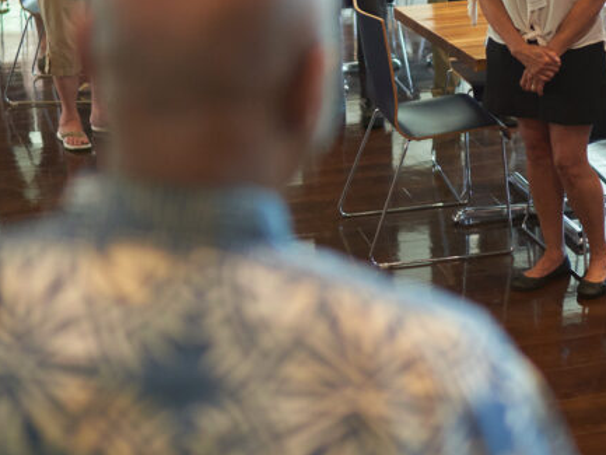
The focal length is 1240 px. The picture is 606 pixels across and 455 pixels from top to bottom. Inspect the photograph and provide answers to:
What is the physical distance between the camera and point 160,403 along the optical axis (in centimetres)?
78

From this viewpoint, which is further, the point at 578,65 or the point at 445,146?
the point at 445,146

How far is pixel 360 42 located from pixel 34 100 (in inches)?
105

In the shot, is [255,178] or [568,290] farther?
[568,290]

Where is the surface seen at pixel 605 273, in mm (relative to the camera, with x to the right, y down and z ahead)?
(1028, 157, 4190)

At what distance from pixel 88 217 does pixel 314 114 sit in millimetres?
170

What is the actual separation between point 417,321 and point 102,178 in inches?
9.2

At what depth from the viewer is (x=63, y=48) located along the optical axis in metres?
5.62

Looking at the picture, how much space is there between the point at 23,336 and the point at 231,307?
0.44ft

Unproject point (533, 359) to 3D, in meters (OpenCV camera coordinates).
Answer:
(0.71, 0.40, 3.84)

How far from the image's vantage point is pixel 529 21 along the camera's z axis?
3798mm

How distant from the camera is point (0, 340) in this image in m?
0.80

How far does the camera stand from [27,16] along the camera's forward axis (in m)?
6.74

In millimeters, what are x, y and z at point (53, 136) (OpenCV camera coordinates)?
(-1199, -441, 5996)

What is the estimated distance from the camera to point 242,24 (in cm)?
80

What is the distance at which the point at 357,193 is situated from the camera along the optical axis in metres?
5.20

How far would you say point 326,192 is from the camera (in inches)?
206

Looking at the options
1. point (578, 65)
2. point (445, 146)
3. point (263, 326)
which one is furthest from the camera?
point (445, 146)

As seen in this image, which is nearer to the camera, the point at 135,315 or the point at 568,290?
the point at 135,315

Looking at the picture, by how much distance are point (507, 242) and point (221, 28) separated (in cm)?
399

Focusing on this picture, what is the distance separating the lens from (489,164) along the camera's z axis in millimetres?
5501

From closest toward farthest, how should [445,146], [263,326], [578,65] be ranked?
[263,326], [578,65], [445,146]

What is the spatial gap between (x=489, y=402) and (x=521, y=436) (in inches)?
1.5
